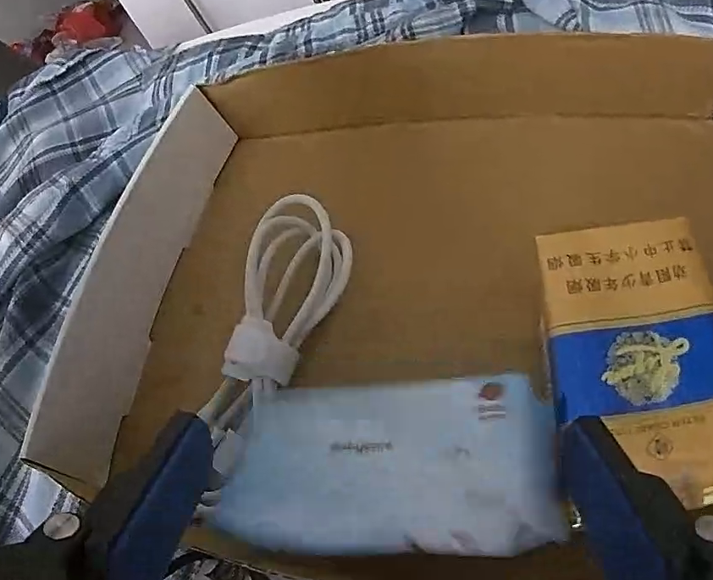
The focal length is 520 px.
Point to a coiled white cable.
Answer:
[291,266]

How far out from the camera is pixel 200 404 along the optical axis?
0.607ft

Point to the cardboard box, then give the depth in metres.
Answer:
(468, 172), 0.196 metres

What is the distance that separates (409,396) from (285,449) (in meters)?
0.036

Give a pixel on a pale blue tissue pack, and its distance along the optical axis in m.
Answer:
[392, 464], 0.122 m

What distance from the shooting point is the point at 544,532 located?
103 mm

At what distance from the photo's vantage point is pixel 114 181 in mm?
266

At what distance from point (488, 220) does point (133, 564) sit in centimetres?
15.6

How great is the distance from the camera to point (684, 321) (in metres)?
0.123

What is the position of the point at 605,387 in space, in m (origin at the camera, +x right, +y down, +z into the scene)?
(0.064, 0.026, 0.123)

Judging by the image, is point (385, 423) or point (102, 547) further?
point (385, 423)

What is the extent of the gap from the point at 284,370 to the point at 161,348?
6.8cm

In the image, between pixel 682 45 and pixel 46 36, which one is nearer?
pixel 682 45

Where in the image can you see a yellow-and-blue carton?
(638, 351)

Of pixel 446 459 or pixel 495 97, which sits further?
pixel 495 97

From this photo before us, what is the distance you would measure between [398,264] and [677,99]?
5.15 inches

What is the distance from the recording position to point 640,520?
0.238ft

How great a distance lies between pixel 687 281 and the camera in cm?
12.8

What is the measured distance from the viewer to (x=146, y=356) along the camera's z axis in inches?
8.03

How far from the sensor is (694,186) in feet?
0.523

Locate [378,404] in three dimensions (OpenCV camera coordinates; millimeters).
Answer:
(6, 30, 136)
